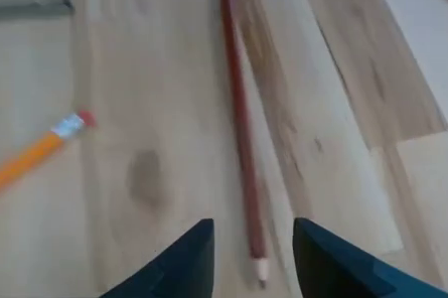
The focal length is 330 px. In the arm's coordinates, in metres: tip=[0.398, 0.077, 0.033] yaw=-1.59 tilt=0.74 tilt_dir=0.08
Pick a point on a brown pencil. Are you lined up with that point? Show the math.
Brown pencil: pixel (242, 120)
Where the gripper would land if lowered straight down: (257, 249)
Error right in the image: about -0.005 m
Error up in the image: about 0.065 m
Image right, in the arm's axes = (cos(yaw), sin(yaw)) = (cos(-1.59), sin(-1.59)) = (-0.019, -1.000)
Image up, in the arm's axes = (-sin(yaw), cos(yaw)) = (1.000, -0.019)
Move = error right * image right + error up * image up = -0.005 * (-0.019, -1.000) + 0.065 * (1.000, -0.019) = (0.065, 0.004) m
New position = tip + move = (0.398, 0.077) + (0.065, 0.004) = (0.463, 0.081) m
Distance to move = sqrt(0.065^2 + 0.004^2) = 0.065 m
Lined up (within 0.02 m)? 0.065 >= 0.02, so no
